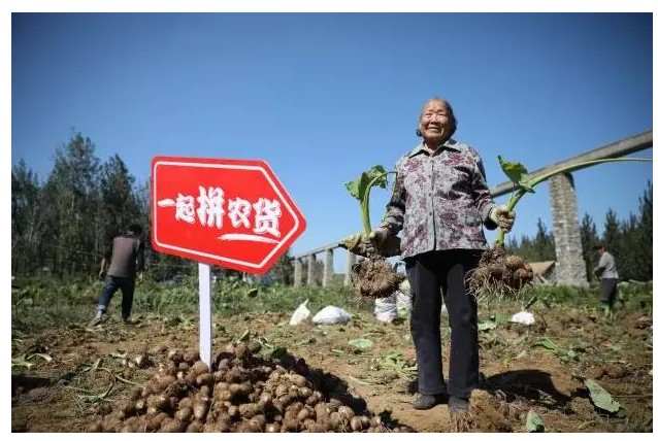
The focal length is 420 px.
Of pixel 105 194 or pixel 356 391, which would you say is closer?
pixel 356 391

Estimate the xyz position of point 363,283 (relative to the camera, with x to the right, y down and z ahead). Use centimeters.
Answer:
(21, 39, 258)

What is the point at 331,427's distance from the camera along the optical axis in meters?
1.88

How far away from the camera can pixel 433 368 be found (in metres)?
2.34

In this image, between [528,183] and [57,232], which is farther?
[57,232]

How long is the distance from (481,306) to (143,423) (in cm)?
595

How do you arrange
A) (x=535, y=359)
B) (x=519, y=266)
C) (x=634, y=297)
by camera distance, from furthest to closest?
1. (x=634, y=297)
2. (x=535, y=359)
3. (x=519, y=266)

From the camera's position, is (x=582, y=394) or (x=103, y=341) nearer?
(x=582, y=394)

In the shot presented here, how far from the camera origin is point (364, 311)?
22.0 feet

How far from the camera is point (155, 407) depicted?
1.88 meters

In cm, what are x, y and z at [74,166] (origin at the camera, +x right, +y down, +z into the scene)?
(-1466, -312, 2414)

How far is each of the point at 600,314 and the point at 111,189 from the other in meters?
24.4

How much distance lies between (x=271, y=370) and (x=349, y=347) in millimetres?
1861

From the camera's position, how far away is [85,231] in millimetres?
21953

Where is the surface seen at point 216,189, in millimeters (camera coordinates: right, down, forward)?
(-567, -158, 2102)

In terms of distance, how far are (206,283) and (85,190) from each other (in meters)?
25.6

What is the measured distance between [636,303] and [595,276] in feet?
3.42

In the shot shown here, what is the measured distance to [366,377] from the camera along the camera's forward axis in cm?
308

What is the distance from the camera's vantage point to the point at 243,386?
1.95 metres

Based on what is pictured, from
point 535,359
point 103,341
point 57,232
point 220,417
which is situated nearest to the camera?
point 220,417

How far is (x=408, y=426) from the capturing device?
2145mm

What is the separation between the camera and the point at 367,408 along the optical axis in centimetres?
242

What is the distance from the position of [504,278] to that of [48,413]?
101 inches
